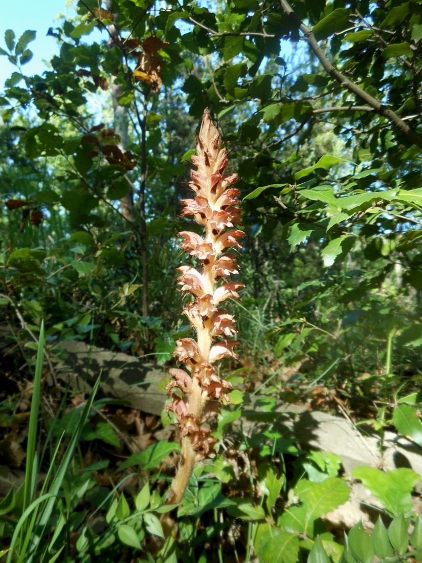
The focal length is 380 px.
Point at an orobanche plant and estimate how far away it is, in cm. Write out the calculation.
Position in the image: (205, 303)
Edge pixels: (180, 500), (208, 111)
Size in pixels = √((208 - 180)² + (500 - 111)²) = 390 px
Actual size ≈ 31.9 cm
Distance = focal length × actual size / size in pixels = 380 × 31.9 / 390 = 31.1 cm
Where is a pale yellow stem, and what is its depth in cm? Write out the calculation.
Position in the image: (186, 450)
Edge pixels: (176, 504), (196, 380)
Size in pixels = √((196 - 176)² + (504 - 380)²) = 126 px
Actual size ≈ 10.2 cm
Distance = focal length × actual size / size in pixels = 380 × 10.2 / 126 = 30.8 cm
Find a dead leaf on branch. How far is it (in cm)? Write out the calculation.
Position in the image: (151, 63)
Edge pixels: (151, 89), (152, 37)
Size in pixels = √((152 - 151)² + (89 - 37)²) = 52 px
Actual size ≈ 8.1 cm
Distance = focal length × actual size / size in pixels = 380 × 8.1 / 52 = 59.2 cm
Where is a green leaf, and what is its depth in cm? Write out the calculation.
Position in the image: (151, 455)
Edge pixels: (118, 468), (178, 445)
Size in pixels = √((178 - 118)² + (468 - 445)²) = 64 px
Actual size ≈ 7.0 cm
Distance = focal length × actual size / size in pixels = 380 × 7.0 / 64 = 41.6 cm
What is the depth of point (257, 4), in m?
0.460
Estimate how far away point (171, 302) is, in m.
0.862
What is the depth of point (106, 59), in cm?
65.4
